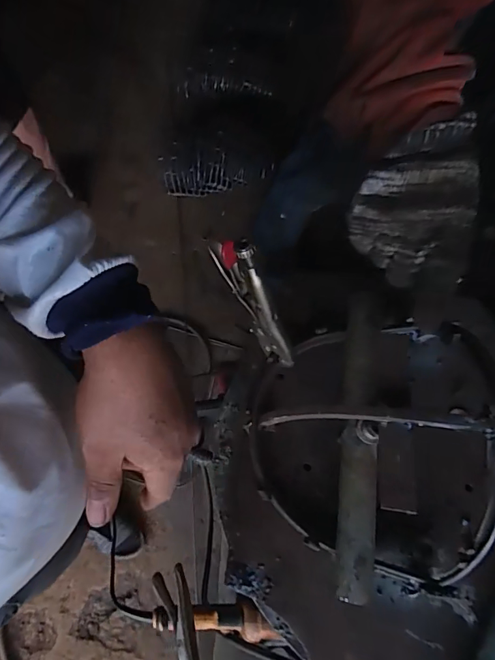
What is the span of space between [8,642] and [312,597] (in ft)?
3.336

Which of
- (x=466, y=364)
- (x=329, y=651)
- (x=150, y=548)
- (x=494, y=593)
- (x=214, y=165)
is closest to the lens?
(x=329, y=651)

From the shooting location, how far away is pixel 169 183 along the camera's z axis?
1562 millimetres

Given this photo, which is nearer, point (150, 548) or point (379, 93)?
point (379, 93)

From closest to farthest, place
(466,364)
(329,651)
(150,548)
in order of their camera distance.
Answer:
(329,651) → (466,364) → (150,548)

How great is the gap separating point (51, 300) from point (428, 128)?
36.1 cm

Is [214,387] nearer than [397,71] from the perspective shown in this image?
No

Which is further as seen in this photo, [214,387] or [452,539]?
[214,387]

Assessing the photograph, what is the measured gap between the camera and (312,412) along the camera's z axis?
39.2cm

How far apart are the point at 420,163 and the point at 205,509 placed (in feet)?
3.429

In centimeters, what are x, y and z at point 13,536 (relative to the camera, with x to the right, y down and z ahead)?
(-14.4, 12.6, 24.1)

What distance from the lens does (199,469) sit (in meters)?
1.232

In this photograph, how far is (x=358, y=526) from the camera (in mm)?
407

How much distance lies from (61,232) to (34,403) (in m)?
0.113

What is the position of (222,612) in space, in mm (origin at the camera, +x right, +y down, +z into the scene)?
(-45, 419, 629)

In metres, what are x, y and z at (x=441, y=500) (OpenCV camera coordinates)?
(0.191, 0.177, 0.480)

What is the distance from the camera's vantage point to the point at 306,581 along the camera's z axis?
42.0cm

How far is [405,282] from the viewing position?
45.0cm

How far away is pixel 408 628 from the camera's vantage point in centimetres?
42.1

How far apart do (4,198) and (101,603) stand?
3.778 feet

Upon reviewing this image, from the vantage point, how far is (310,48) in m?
1.864

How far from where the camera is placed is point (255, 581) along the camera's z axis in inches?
15.95

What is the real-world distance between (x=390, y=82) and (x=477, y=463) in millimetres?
380
